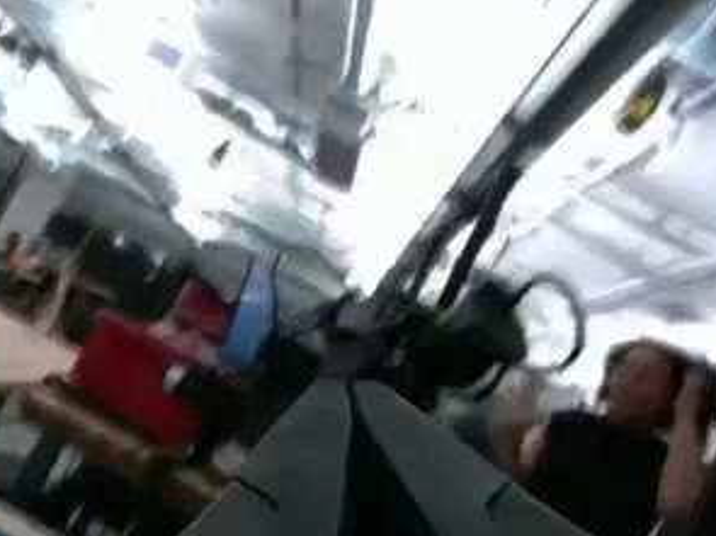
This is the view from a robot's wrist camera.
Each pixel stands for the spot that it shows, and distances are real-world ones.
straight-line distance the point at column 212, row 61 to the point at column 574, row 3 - 3.5 meters
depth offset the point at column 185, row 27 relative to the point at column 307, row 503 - 5.3 meters
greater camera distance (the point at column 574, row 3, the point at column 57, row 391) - the point at column 574, row 3
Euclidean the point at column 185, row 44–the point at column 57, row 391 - 4.1 meters
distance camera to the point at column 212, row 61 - 5.6 meters
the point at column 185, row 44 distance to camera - 5.5 meters
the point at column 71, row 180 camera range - 5.4 meters
